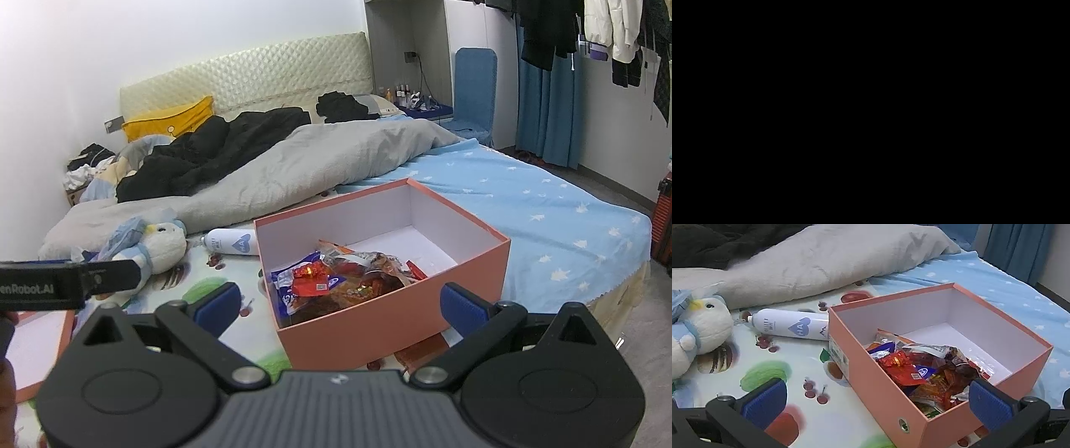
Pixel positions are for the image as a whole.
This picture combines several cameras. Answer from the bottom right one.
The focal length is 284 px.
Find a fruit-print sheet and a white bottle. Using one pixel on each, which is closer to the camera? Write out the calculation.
Fruit-print sheet: at (788, 369), depth ≈ 54.2 cm
White bottle: at (792, 325), depth ≈ 60.0 cm
Comparison: 54.2 < 60.0
Closer: fruit-print sheet
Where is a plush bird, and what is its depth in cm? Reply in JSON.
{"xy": [690, 339], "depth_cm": 45.2}
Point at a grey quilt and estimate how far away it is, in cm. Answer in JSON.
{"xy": [803, 259], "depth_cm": 81.1}
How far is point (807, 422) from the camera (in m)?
0.44
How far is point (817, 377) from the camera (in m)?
0.54
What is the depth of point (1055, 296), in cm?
223.7
